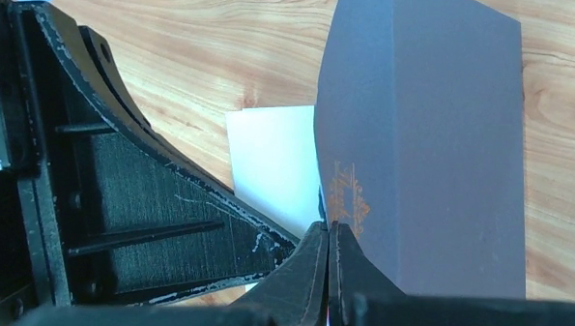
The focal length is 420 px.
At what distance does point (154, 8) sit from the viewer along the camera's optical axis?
1.371 ft

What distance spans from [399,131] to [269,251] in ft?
0.245

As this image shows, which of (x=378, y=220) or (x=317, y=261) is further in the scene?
(x=378, y=220)

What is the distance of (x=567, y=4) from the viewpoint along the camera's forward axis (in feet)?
0.736

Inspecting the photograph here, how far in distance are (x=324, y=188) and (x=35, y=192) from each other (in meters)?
0.093

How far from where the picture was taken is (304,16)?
12.69 inches

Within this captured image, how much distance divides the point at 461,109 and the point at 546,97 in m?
0.069

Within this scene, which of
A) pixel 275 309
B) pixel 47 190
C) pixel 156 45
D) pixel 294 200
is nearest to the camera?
pixel 275 309

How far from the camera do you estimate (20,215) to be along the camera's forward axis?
0.442 feet

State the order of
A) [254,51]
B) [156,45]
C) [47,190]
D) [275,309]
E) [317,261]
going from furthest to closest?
1. [156,45]
2. [254,51]
3. [47,190]
4. [317,261]
5. [275,309]

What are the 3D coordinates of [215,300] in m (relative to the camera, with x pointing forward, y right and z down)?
(0.364, -0.062, 0.120)

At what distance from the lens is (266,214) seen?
159 mm

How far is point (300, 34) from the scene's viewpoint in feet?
1.063

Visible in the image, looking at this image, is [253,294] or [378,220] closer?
[253,294]

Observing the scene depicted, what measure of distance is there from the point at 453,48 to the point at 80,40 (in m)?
0.165

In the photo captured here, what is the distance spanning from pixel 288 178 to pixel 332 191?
0.058ft

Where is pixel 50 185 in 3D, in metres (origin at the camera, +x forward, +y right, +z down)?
(0.131, -0.070, 0.007)

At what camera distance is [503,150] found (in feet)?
0.725

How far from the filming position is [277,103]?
1.096 feet

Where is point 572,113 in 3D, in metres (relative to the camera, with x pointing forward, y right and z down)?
(0.220, 0.162, -0.028)

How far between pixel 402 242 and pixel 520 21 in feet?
0.532

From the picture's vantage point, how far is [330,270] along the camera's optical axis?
99 millimetres
